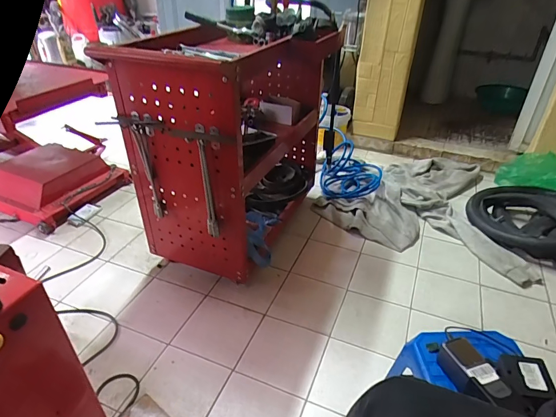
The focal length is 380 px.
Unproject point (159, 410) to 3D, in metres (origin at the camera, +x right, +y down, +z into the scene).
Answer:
(-0.283, 0.481, 0.896)

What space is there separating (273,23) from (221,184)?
659 millimetres

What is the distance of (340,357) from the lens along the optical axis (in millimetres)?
1031

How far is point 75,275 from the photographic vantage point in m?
1.292

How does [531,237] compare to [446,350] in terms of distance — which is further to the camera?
[531,237]

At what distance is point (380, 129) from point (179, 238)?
1.484m

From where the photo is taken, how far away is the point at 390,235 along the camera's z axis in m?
1.495

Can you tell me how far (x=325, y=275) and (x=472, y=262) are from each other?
1.917 feet

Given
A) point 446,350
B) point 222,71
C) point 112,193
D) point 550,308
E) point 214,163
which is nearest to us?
point 446,350

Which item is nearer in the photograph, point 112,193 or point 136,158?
point 136,158

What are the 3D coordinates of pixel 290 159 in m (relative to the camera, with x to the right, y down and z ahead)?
(0.056, -0.221, 1.679)

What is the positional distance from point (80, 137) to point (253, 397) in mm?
1753

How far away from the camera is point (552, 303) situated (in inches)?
48.59

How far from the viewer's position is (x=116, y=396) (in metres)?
0.935

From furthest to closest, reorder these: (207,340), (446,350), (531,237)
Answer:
(531,237) → (207,340) → (446,350)

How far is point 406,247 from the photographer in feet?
4.744

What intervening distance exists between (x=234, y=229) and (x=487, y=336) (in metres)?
0.671

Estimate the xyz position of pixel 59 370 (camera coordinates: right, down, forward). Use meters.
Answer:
(-0.498, 0.368, 0.856)

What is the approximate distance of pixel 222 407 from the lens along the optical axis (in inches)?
35.86

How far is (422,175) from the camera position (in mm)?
1945

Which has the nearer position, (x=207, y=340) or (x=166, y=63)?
(x=166, y=63)

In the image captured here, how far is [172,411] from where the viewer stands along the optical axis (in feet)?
2.952

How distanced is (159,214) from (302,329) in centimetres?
55.0
